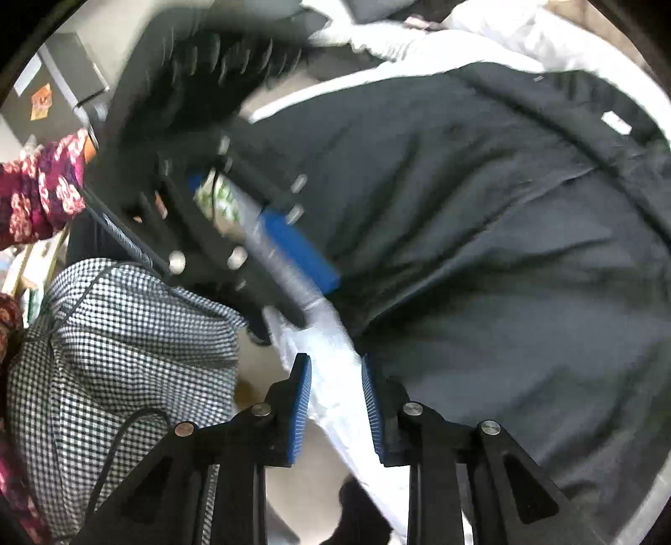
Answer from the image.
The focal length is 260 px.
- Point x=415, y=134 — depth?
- 9.9 inches
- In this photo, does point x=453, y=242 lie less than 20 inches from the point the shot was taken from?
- yes
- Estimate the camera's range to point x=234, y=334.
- 15.5 inches
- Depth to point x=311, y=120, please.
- 11.5 inches
